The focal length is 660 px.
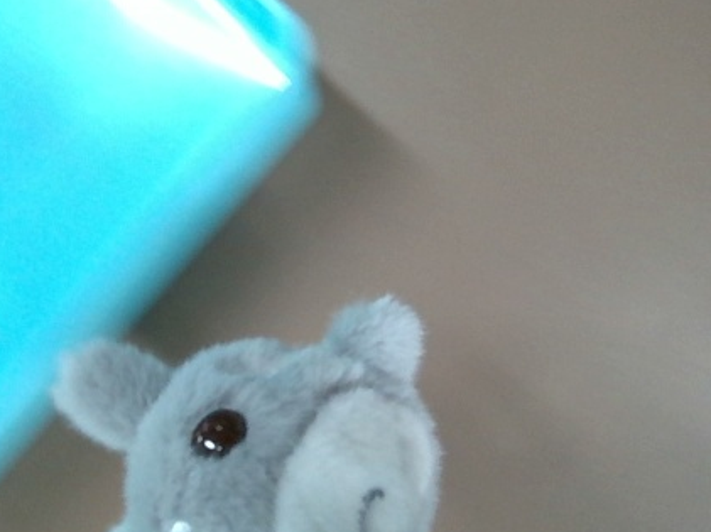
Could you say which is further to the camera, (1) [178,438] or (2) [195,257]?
(2) [195,257]

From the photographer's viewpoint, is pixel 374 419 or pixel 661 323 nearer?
pixel 374 419

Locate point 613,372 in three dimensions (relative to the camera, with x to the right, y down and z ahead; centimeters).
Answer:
(12.6, 5.2, 31.9)

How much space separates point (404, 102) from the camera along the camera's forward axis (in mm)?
317

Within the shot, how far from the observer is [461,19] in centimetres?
31.1

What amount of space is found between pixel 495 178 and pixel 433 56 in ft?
0.21

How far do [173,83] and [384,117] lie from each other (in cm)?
10.4

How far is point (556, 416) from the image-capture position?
0.32 metres

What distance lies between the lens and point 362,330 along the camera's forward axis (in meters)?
0.14

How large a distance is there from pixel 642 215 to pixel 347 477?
0.25m

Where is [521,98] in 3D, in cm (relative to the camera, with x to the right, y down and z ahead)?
(7.6, -7.7, 31.2)

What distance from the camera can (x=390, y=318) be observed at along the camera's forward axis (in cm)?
13.8

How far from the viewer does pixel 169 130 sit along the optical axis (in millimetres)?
326

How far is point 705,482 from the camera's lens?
32.0 centimetres

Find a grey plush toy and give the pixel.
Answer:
(274, 500)

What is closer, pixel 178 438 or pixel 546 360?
pixel 178 438

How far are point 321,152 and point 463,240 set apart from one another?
8.1 cm

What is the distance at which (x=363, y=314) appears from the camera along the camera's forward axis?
140 millimetres
